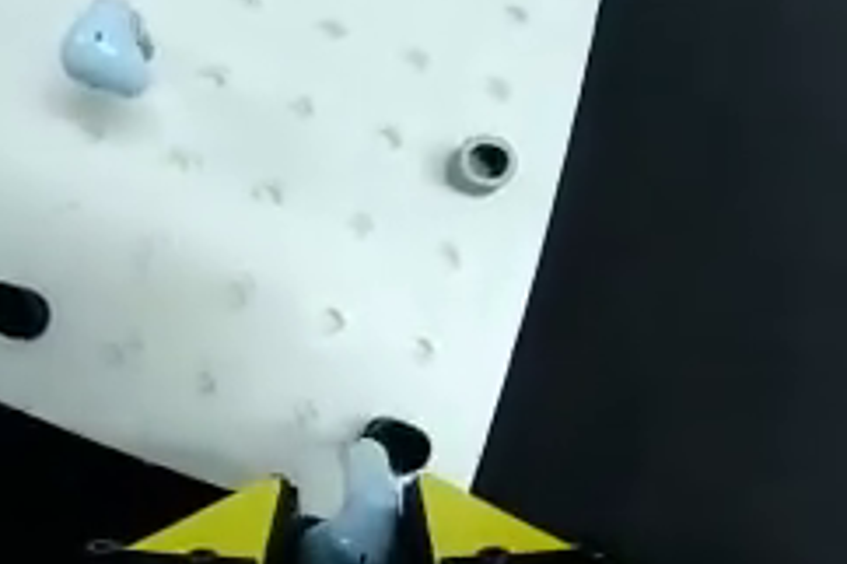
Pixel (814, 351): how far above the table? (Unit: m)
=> 0.000 m
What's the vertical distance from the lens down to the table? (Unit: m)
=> 0.157 m
